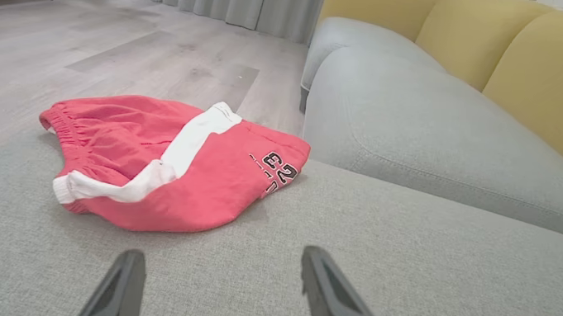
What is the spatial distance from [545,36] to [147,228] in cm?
156.2

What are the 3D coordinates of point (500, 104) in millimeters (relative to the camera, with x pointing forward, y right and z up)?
(1539, 743, 175)

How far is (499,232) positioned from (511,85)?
1.235 metres

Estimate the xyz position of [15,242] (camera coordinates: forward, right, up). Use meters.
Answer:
(0.237, -0.174, -0.054)

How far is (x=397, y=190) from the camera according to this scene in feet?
1.628

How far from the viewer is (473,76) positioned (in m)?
1.810

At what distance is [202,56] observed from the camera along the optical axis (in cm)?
245.2

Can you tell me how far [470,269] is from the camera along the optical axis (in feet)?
1.170

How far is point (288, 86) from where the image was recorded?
93.90 inches

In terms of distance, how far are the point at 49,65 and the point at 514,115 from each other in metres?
1.716

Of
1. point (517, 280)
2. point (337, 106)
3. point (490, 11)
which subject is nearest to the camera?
point (517, 280)

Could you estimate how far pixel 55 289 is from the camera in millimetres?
213

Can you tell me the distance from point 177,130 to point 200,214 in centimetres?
14.5

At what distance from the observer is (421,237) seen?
38.5cm

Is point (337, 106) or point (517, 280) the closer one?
point (517, 280)

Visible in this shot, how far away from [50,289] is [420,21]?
9.726ft

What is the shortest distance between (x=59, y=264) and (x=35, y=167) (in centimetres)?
13.5

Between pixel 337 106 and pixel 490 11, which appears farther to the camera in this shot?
pixel 490 11

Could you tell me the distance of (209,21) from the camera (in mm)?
3567

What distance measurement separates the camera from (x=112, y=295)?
80mm

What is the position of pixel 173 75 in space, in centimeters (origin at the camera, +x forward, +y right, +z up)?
(194.0, -51.4, 39.0)

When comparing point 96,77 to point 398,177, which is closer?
point 398,177

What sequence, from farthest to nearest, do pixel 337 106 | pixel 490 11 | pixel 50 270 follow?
pixel 490 11, pixel 337 106, pixel 50 270
